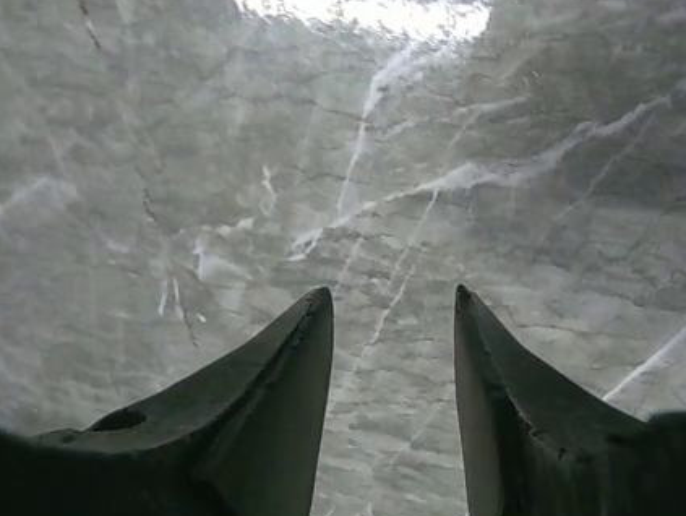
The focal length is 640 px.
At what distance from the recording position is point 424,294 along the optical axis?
0.206 meters

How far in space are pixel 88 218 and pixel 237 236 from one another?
2.80 inches

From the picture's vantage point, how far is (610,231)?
0.528ft

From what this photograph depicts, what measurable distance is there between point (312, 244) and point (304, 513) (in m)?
0.106

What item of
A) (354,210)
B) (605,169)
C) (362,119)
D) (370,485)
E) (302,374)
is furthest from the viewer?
(370,485)

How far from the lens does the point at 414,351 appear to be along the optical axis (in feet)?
0.745

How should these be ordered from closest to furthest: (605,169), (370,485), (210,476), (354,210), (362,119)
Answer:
(210,476), (605,169), (362,119), (354,210), (370,485)

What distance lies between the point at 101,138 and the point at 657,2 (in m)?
0.180

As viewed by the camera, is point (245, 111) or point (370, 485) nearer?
point (245, 111)

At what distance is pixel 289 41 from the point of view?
16.7 centimetres

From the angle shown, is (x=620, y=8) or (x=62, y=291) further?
(x=62, y=291)

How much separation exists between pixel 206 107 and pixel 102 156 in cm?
5.7

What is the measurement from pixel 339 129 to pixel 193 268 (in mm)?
100

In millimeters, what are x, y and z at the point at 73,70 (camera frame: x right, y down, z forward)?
(-85, -60, 210)

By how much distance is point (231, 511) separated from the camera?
7.6 centimetres

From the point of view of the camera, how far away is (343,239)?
206mm

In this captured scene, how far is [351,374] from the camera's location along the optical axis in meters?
0.253

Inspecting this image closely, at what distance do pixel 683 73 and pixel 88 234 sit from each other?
22.5 cm

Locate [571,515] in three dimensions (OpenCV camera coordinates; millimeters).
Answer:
(18, 21, 50)

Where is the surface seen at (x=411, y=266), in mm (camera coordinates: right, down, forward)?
(22, 3, 201)

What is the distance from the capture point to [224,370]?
9.8cm

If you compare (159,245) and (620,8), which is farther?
(159,245)

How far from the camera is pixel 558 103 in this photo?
14.5 cm
